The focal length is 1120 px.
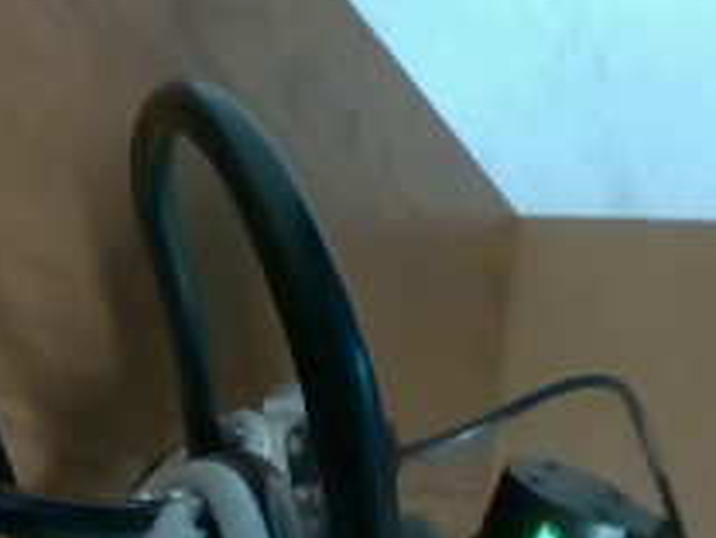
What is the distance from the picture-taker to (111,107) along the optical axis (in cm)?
51.6

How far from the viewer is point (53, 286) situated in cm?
48.6

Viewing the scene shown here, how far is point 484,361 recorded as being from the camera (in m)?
1.126

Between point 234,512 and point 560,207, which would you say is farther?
point 560,207

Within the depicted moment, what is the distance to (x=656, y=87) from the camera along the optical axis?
0.865 meters

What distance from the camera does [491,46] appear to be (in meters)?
0.827

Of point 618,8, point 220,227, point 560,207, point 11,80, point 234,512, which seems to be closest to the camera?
point 234,512

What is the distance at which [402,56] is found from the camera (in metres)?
0.860

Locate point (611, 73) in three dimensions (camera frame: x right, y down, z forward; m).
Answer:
(0.194, -0.151, 0.852)

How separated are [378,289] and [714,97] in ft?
1.000

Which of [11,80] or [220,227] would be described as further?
[220,227]

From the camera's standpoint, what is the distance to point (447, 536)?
1028 millimetres

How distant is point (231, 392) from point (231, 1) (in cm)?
22.3

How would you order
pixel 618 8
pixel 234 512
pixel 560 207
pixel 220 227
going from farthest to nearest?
1. pixel 560 207
2. pixel 618 8
3. pixel 220 227
4. pixel 234 512

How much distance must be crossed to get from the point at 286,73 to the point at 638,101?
344 mm

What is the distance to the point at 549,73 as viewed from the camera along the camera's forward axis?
2.836ft

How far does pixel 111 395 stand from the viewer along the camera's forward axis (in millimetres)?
531

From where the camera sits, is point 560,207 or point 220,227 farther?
point 560,207

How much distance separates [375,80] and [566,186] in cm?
33.4

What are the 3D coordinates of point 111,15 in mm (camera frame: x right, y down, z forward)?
(-115, -119, 511)

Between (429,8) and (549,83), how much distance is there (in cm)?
14.9

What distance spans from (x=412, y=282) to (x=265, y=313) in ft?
0.858

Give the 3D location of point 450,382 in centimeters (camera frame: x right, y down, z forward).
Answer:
(8.4, 10.1, 103.1)
